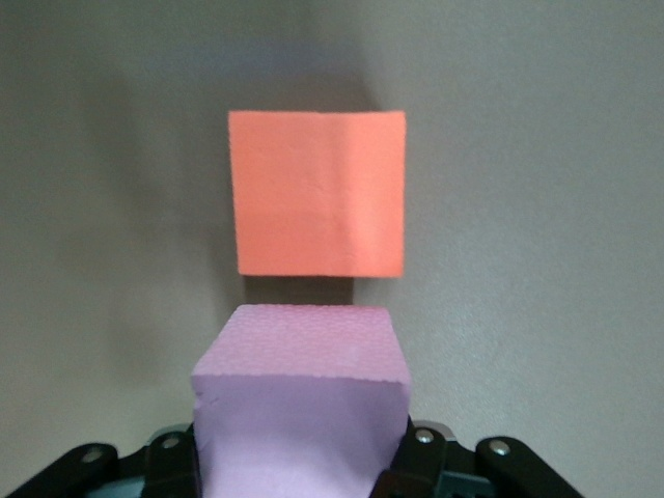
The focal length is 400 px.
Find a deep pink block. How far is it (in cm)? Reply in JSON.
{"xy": [303, 386], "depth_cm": 10.6}
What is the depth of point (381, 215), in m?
0.142
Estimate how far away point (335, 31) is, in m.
0.187
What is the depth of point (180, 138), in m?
0.201
